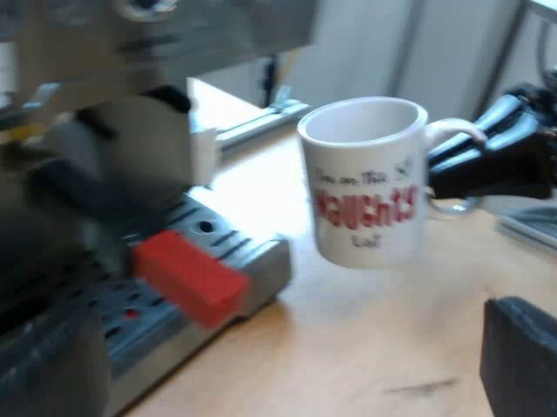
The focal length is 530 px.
Along the camera's viewing axis, the wooden table @ (374, 339) is 45.9 centimetres out.
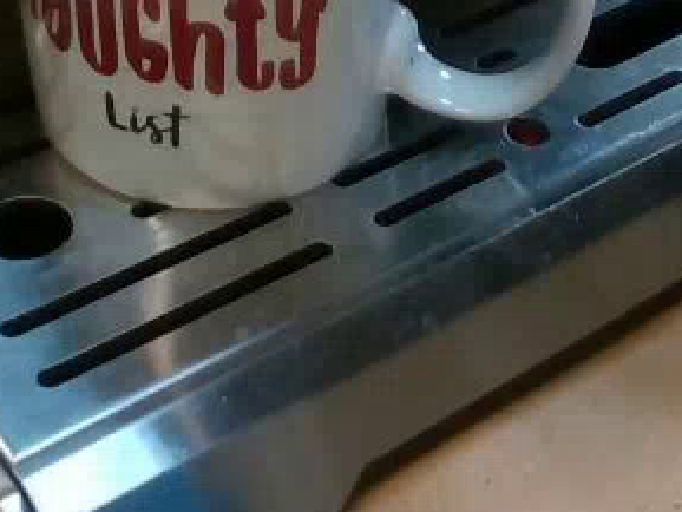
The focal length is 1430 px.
Along the camera's viewing axis, the point at (539, 458) is 33.9 centimetres out.
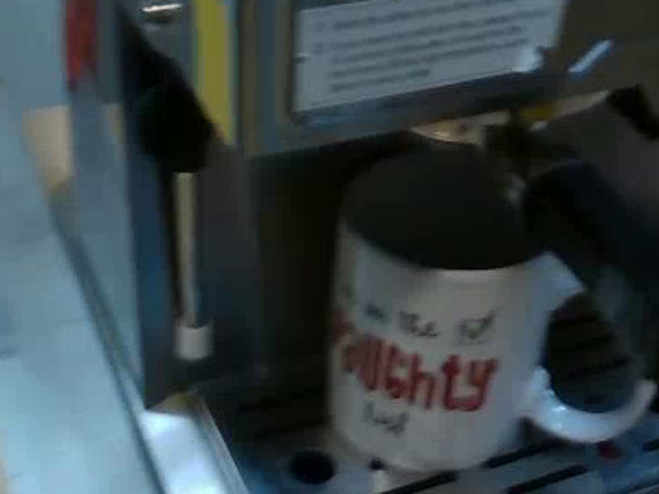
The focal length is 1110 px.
Along the camera's viewing axis, the espresso machine @ (487, 8) is 27.2 centimetres out.
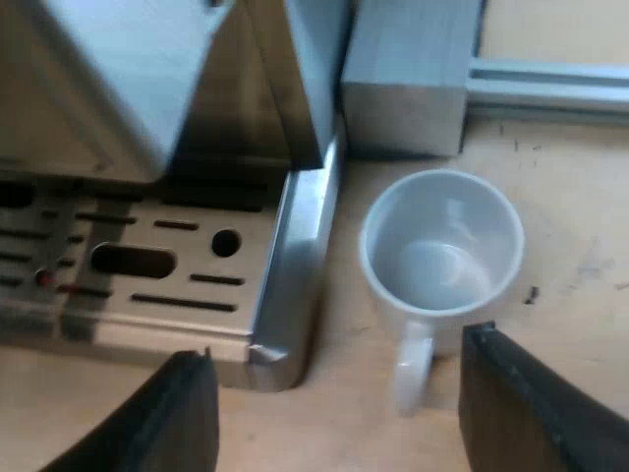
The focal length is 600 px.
Along the camera's viewing axis, the pale wooden table @ (580, 246) is 39.5 centimetres out.
